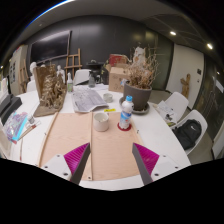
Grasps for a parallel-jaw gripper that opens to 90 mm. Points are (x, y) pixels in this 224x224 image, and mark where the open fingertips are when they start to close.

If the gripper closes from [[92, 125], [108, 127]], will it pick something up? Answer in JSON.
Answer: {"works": false, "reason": "slips"}

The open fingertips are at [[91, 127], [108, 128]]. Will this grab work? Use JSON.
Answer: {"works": false, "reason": "slips"}

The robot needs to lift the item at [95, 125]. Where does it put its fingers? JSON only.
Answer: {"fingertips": [[93, 121], [108, 123]]}

